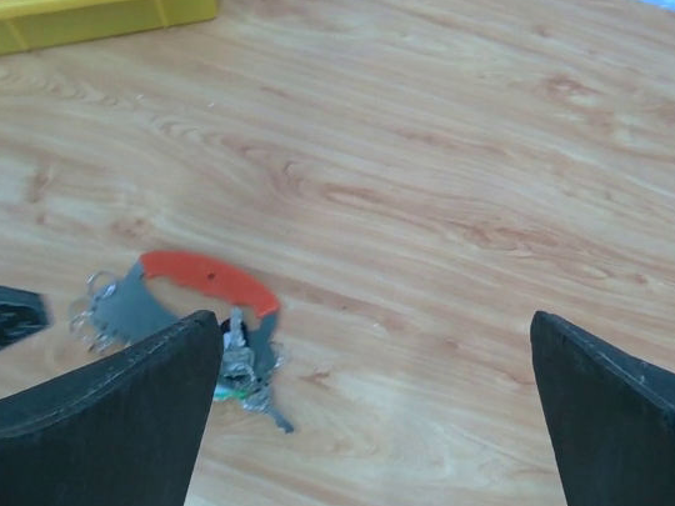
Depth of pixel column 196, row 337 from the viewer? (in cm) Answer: Approximately 13.0 cm
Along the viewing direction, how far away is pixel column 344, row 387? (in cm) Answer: Approximately 40.9 cm
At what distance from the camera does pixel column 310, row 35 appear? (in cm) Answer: Approximately 53.6 cm
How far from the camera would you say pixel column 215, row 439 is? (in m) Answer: Approximately 0.393 m
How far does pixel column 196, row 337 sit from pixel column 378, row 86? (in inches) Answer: Approximately 17.0 in
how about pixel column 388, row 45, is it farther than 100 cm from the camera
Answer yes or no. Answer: No
